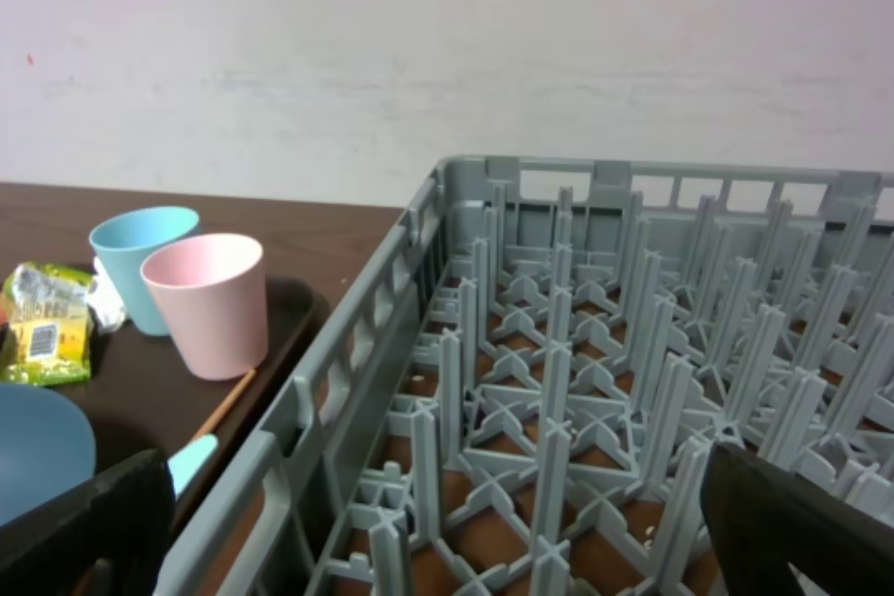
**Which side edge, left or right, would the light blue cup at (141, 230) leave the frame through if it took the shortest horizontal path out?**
Left

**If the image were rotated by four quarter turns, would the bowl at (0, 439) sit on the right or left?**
Left

